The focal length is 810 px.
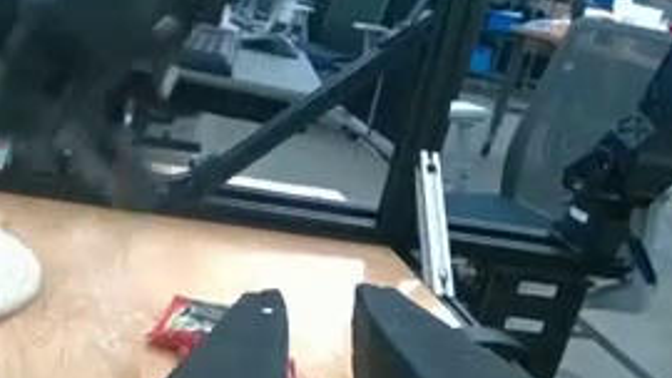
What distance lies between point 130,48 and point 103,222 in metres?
0.40

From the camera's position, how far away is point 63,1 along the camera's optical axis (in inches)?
12.05

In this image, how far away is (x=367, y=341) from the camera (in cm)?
9.6

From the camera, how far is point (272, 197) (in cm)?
83.2

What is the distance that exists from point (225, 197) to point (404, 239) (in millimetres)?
184

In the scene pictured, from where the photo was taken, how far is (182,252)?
0.67 meters

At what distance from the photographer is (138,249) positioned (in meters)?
0.65

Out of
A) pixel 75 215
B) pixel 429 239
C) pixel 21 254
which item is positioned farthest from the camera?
pixel 429 239

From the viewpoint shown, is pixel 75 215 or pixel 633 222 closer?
pixel 75 215

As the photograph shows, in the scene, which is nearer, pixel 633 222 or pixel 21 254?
pixel 21 254

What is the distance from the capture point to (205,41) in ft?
4.47

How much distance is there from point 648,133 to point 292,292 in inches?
18.11

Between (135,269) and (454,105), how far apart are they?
1.239 feet

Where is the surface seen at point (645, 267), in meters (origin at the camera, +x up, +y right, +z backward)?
(-0.087, 0.339, -0.945)

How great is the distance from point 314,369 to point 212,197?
286 mm

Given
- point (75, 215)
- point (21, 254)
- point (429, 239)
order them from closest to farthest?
1. point (21, 254)
2. point (75, 215)
3. point (429, 239)

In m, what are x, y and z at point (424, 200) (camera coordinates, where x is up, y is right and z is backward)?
(-0.011, 0.082, -0.802)

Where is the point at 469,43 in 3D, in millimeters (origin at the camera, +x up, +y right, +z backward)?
(144, 128, -815)

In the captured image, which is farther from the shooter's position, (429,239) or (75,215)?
(429,239)

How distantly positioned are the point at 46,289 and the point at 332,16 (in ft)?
15.60

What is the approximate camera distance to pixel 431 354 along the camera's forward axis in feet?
0.28

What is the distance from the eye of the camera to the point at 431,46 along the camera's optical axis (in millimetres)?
806

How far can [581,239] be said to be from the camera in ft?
3.02
